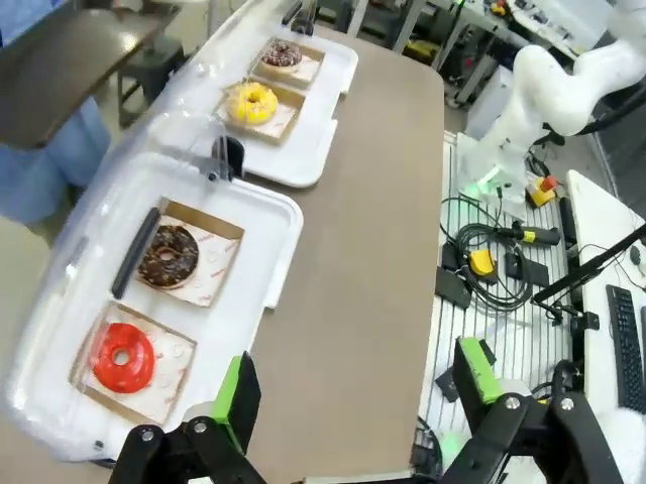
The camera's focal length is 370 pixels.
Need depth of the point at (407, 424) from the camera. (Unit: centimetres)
47.6 centimetres

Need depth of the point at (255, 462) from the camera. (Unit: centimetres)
40.9 centimetres

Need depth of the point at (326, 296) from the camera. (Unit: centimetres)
53.7 centimetres

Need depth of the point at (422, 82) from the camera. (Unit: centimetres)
85.5 centimetres

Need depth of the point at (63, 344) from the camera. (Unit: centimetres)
28.9 centimetres

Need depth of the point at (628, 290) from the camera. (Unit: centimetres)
81.5 centimetres

